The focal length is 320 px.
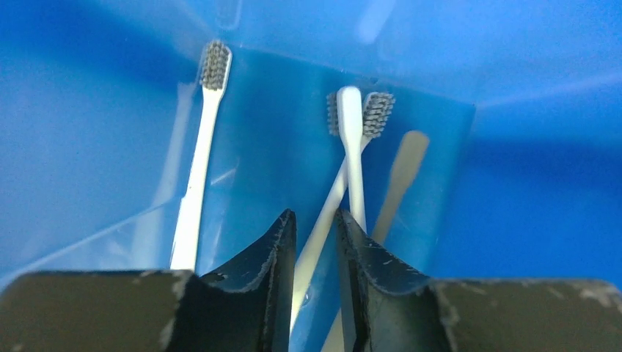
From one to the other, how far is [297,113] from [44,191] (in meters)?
0.108

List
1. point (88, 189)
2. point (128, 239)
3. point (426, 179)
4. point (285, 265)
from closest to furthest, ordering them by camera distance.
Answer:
1. point (285, 265)
2. point (88, 189)
3. point (128, 239)
4. point (426, 179)

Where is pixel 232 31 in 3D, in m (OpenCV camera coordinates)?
(-0.042, -0.072, 0.157)

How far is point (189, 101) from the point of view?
0.532ft

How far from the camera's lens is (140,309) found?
31mm

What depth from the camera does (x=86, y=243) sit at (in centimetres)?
12.5

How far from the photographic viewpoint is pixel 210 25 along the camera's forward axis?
15.2 centimetres

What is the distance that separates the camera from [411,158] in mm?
171

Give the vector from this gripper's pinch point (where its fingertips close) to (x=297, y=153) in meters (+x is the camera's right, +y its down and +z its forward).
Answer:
(-0.010, -0.031, 0.019)

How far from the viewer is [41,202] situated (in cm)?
10.1

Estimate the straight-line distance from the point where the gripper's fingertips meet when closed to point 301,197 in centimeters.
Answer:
2.6

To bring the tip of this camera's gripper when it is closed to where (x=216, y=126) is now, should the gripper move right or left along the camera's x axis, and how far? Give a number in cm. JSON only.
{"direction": "left", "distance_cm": 5.3}

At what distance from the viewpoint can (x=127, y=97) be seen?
123mm

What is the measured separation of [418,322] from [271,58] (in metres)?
0.157

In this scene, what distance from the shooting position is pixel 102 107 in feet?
0.373

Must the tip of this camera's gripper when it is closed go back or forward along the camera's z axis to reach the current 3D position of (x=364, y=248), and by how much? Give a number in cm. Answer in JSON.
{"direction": "back", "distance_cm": 5.2}

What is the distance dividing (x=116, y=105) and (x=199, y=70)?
2.12 inches

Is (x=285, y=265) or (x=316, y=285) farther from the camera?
(x=316, y=285)

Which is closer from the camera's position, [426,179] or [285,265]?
[285,265]

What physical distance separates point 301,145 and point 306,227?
44 millimetres

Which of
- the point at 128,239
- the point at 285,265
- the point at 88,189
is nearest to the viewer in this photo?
the point at 285,265

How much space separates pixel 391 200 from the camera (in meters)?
0.172

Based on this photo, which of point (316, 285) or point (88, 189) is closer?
point (88, 189)

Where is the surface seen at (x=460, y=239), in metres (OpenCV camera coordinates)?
(0.071, 0.031, 0.156)

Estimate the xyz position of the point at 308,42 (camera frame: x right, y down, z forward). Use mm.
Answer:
(-4, -63, 150)

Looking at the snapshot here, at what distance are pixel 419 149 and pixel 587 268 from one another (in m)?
0.090

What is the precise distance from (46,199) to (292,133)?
10.4 cm
